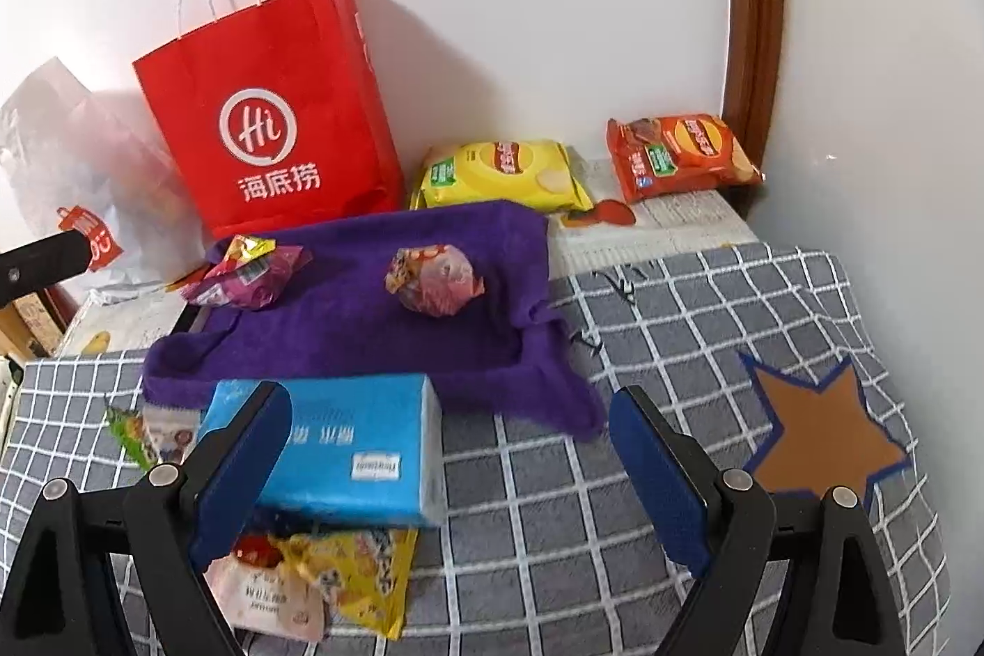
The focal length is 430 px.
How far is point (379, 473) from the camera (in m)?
0.20
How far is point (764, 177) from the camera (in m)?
0.47
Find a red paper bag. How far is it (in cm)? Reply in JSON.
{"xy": [265, 99], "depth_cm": 35.6}
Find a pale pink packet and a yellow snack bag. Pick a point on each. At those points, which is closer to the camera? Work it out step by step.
Pale pink packet: at (261, 599), depth ≈ 16.6 cm
Yellow snack bag: at (532, 175), depth ≈ 44.8 cm
Compare the depths: 16.6 < 44.8
Closer: pale pink packet
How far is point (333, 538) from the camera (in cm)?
18.6
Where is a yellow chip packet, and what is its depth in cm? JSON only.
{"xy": [362, 571], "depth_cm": 17.2}
